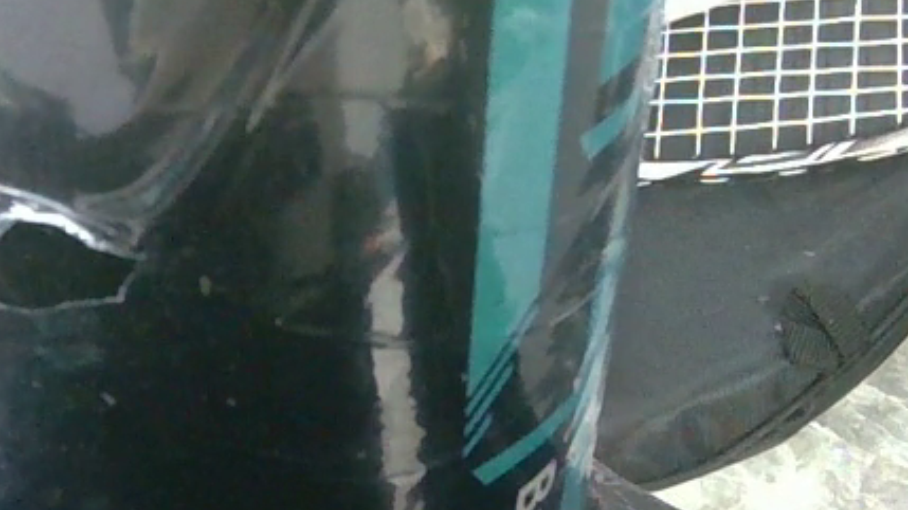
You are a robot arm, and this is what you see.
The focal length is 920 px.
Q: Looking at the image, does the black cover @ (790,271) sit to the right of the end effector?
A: Yes.
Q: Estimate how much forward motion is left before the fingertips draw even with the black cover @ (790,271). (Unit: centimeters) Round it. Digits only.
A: 9
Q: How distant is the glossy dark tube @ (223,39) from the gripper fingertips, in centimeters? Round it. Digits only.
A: 10
